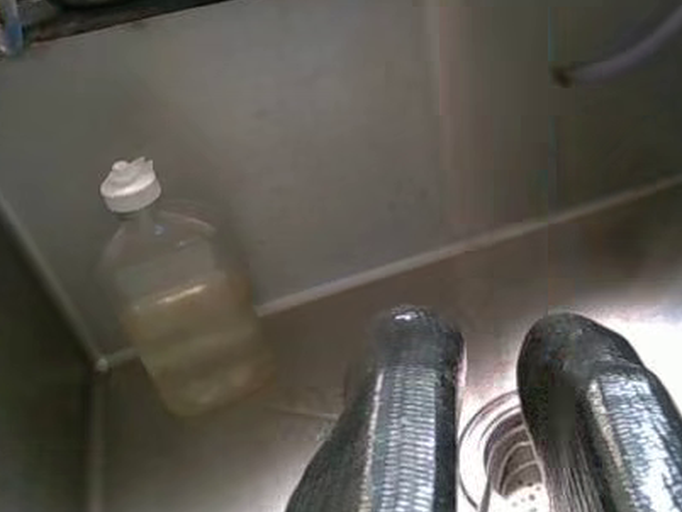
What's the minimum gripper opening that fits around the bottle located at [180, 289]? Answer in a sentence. The physical width of the bottle located at [180, 289] comes out to 7.4 cm.
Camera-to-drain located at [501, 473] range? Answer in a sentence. The drain located at [501, 473] lies at roughly 40.7 cm from the camera.
